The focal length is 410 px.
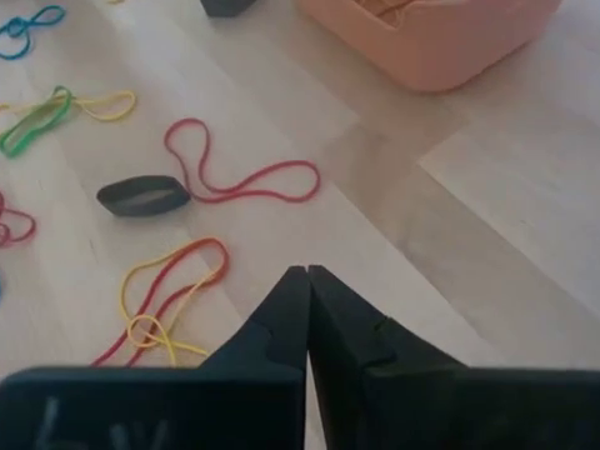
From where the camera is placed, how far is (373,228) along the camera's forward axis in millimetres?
241

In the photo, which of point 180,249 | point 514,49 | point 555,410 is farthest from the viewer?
point 514,49

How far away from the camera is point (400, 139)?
269 millimetres

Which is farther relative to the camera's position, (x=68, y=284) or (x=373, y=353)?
(x=68, y=284)

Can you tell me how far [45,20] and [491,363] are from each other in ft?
1.642

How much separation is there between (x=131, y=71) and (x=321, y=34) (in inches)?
6.54

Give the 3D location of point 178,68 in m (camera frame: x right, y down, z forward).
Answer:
(-0.104, -0.133, 0.335)

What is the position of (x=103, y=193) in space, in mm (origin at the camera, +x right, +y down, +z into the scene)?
(-130, -21, 257)

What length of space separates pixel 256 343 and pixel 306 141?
0.227 meters

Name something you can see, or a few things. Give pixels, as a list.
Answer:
- red band (230, 193)
- yellow-and-red band (168, 294)

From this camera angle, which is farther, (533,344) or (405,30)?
(405,30)

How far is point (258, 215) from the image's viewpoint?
25.5 centimetres

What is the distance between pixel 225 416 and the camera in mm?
35

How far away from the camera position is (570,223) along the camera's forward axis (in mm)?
227

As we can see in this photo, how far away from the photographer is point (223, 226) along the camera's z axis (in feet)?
0.835

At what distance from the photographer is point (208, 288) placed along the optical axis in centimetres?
23.6

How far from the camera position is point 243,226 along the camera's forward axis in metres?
0.253

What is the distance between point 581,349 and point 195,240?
0.208m
